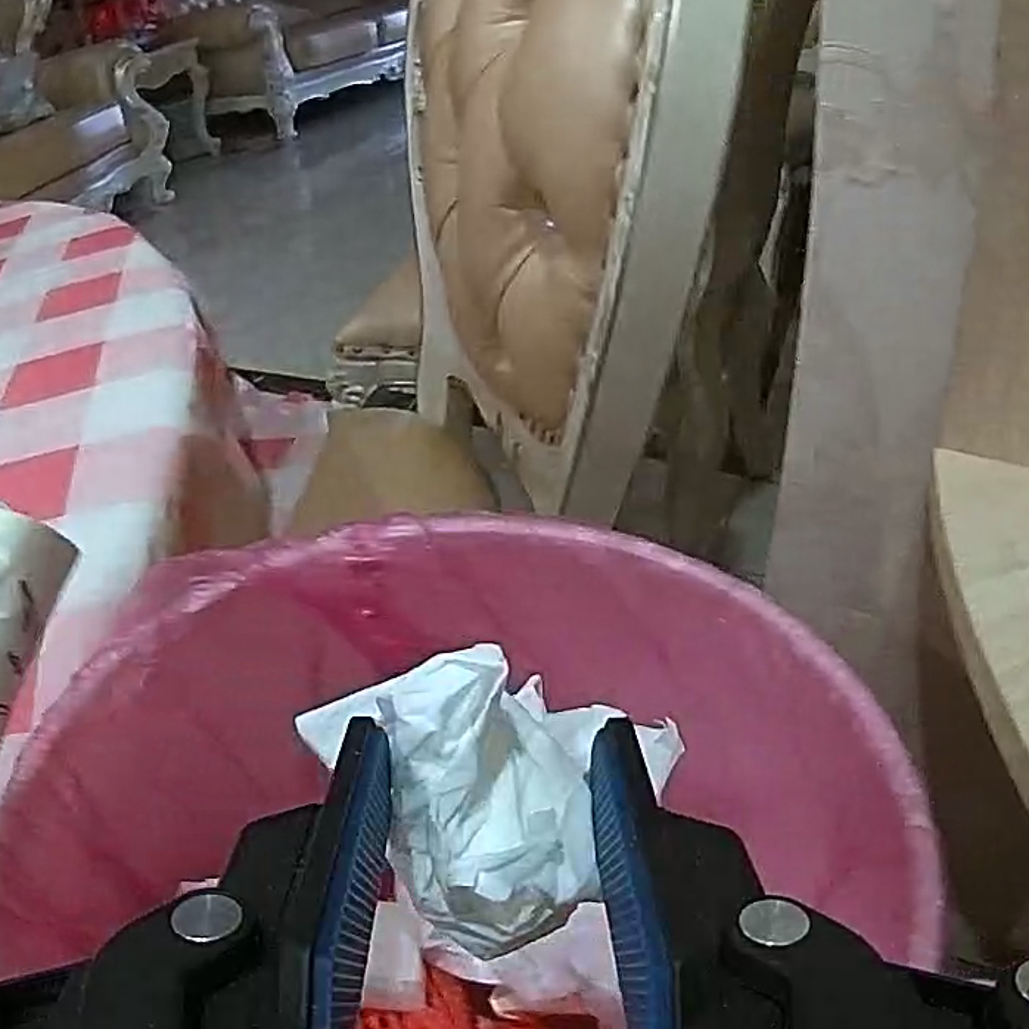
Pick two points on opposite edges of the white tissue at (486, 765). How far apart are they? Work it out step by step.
Real size ≈ 4.6 cm
Edge pixels: (421, 665), (577, 905)
Apparent size = √((577 − 421)² + (905 − 665)²) = 286 px
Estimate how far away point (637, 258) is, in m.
0.40
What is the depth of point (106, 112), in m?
2.73
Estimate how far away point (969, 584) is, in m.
0.23
